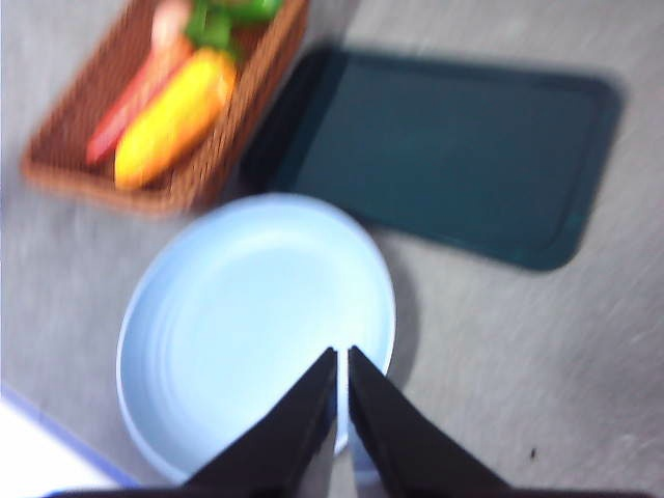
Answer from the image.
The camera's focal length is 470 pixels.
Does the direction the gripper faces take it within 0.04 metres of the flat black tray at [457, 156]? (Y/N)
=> N
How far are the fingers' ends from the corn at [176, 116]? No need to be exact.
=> 0.32 metres
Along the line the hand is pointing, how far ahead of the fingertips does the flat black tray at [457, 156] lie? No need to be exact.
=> 0.24 metres
